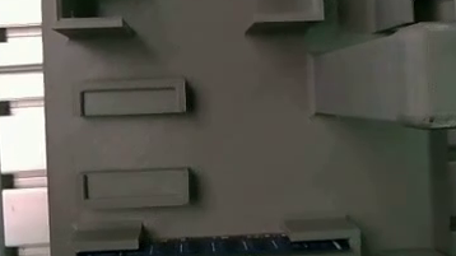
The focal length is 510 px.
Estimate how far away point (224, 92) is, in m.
0.270
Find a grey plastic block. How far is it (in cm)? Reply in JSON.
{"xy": [153, 96], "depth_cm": 26.0}
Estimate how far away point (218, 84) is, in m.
0.270
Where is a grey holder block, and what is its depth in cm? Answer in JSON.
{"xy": [429, 75], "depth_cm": 13.5}
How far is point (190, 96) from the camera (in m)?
0.270
